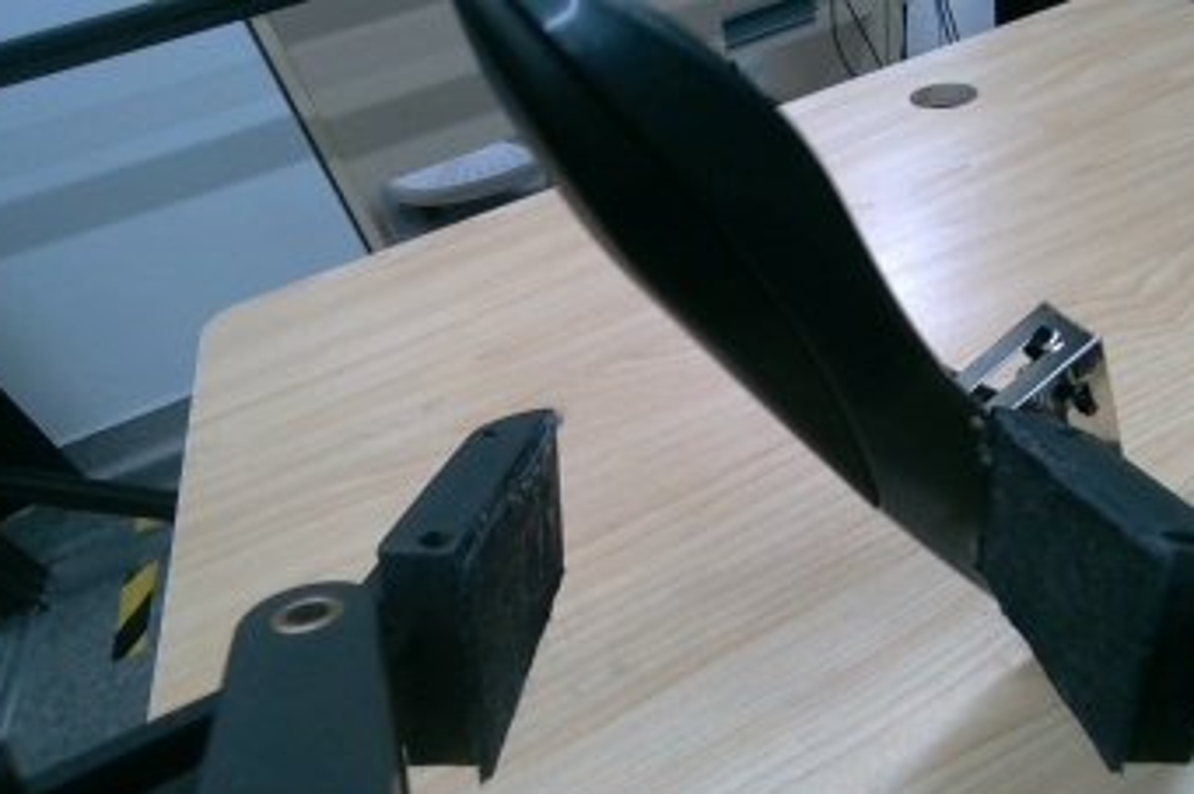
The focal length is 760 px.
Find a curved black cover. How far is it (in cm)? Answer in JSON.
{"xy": [684, 169], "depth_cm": 8.9}
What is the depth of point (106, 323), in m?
1.274
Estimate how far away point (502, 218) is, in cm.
56.7
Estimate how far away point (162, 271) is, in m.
1.267
